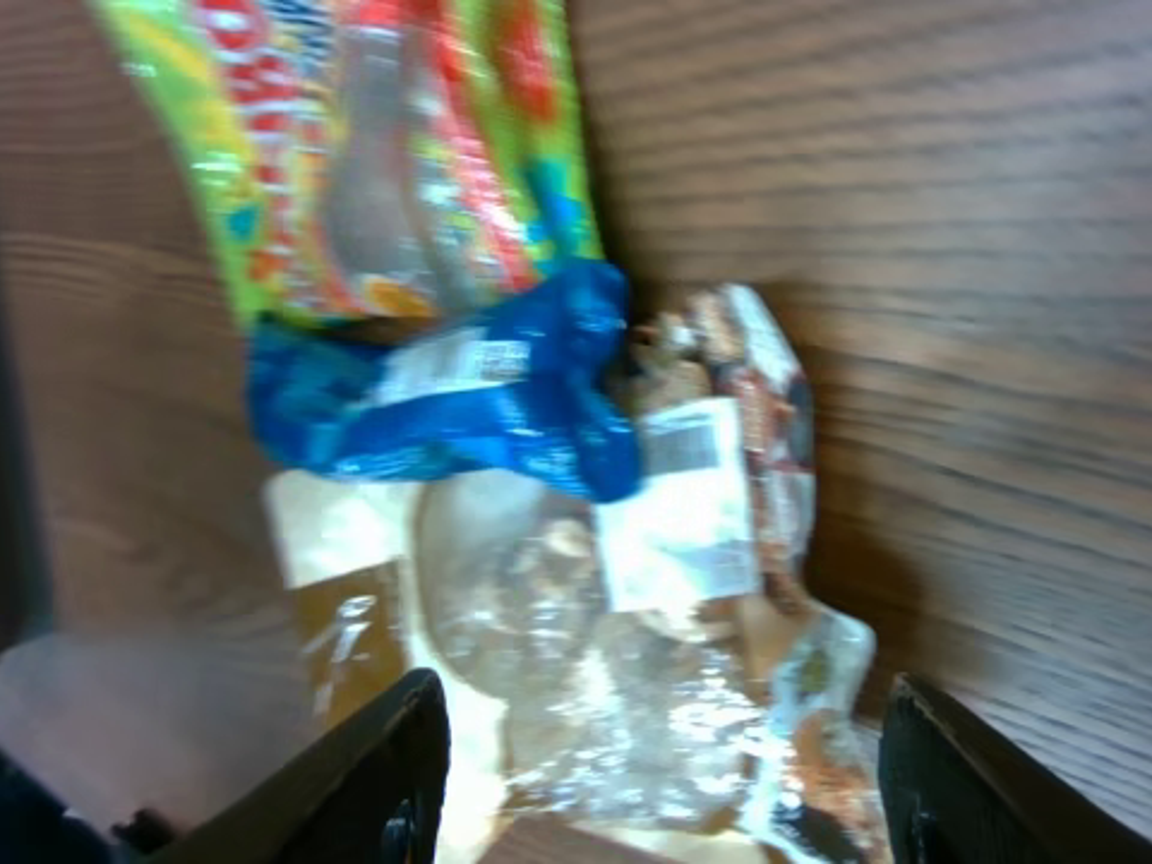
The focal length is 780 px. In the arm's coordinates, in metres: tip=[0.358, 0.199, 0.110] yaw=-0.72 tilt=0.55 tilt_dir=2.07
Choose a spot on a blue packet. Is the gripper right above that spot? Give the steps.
Blue packet: pixel (466, 399)
Where the gripper would land: (897, 470)
Gap right in the image: about -0.097 m
Gap up in the image: about 0.016 m
Image right, in the arm's axes = (cos(yaw), sin(yaw)) = (cos(-0.72), sin(-0.72)) = (0.752, -0.659)
Image up, in the arm's axes = (-sin(yaw), cos(yaw)) = (0.659, 0.752)
Move = gap right * image right + gap up * image up = -0.097 * (0.752, -0.659) + 0.016 * (0.659, 0.752) = (-0.062, 0.076) m
Goal = tip + move = (0.358, 0.199) + (-0.062, 0.076) = (0.296, 0.275) m
Length of the move = sqrt((-0.062)^2 + 0.076^2) = 0.098 m
Lined up (within 0.02 m)? 0.098 >= 0.02, so no
